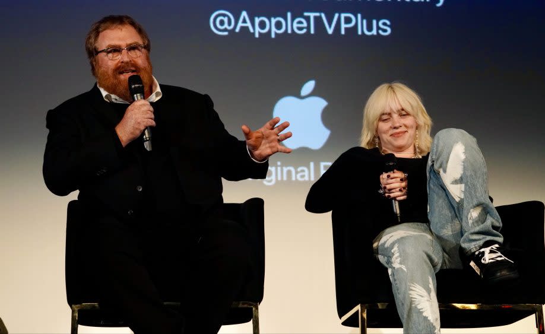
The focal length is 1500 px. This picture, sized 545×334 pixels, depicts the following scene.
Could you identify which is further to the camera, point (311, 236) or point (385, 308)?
point (311, 236)

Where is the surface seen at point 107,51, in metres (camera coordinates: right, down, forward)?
(-0.62, -0.44, 5.67)

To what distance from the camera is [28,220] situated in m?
7.42

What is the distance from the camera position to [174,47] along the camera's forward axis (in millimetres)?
7844

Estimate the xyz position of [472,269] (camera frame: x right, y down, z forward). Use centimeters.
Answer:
(68, 35, 512)

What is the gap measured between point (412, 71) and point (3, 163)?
2205mm

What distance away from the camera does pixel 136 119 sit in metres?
4.95

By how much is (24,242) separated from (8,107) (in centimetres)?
73

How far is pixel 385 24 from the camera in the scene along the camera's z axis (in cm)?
808

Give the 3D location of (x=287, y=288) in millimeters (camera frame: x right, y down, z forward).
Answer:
(72, 602, 7434)

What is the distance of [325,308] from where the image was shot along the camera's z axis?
739 centimetres

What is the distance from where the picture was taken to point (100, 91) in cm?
568

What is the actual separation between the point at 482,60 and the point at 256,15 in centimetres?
126

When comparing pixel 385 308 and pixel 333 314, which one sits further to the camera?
pixel 333 314

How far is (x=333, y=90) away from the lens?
7.89 metres

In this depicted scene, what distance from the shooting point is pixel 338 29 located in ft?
26.3

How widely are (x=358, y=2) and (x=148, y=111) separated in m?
3.31

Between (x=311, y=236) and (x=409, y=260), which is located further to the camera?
(x=311, y=236)

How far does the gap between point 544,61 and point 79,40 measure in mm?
2529

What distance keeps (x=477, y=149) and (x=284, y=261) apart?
8.74 feet

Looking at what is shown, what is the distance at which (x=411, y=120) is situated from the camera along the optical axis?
20.3 ft
